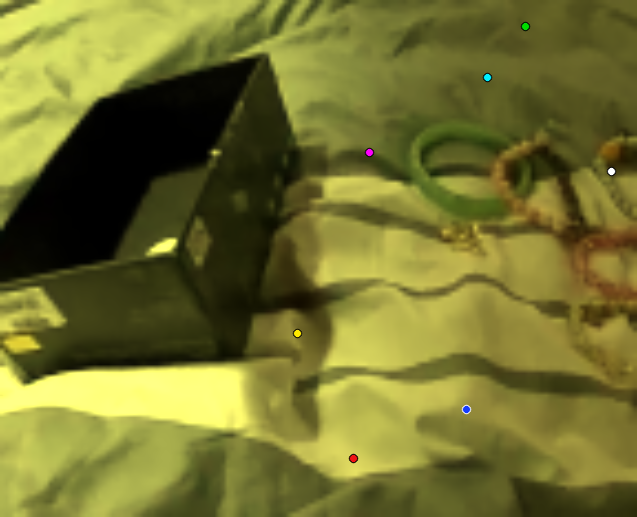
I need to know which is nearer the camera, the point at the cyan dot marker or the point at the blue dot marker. point at the blue dot marker
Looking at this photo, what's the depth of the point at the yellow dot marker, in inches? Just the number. 10.7
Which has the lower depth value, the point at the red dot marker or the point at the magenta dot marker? point at the red dot marker
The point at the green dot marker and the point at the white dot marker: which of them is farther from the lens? point at the green dot marker
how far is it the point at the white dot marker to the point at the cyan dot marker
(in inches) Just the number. 4.5
